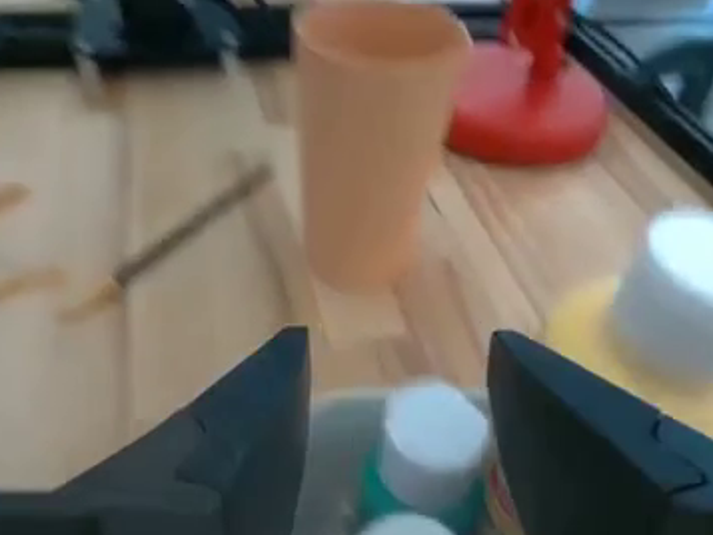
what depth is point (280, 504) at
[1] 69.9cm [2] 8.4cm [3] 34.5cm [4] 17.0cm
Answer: 2
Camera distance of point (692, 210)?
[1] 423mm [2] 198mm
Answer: 1
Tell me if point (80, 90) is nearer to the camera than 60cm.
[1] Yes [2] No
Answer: 1
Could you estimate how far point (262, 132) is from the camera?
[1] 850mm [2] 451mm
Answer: 2
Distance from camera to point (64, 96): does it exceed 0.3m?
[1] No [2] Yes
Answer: 2
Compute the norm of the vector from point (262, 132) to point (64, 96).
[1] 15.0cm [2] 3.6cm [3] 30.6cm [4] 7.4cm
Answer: 1
